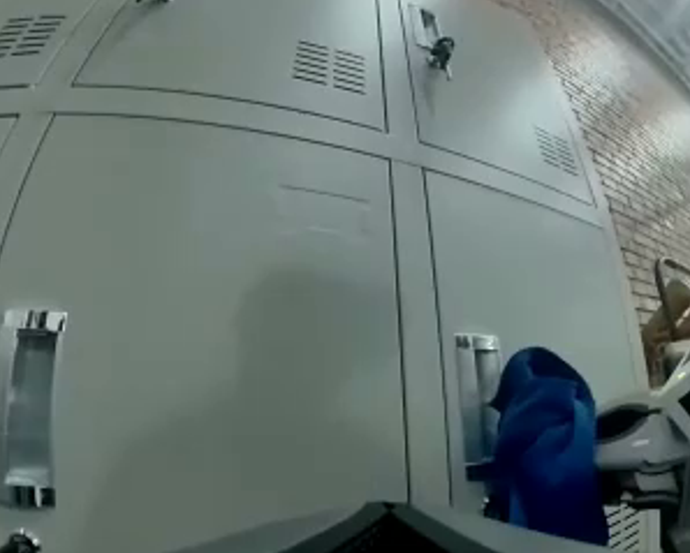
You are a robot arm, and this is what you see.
Q1. Need depth of point (674, 459) from the camera.
A1. Approx. 102 millimeters.

Q2. Between point (640, 239) and point (334, 392), which is nearer the lens?
A2. Point (334, 392).

Q3. Length of the straight line joining point (568, 406) and point (640, 239)?
A3. Approx. 2172 millimeters.

Q4. Is point (461, 202) in front of point (223, 510), as seen from the camera?
A4. No.

Q5. How far is point (72, 271) from me, looking through this camera?
A5. Approx. 188 millimeters.

Q6. How much distance separates the camera from point (568, 406)?
A6. Approx. 180 millimeters.

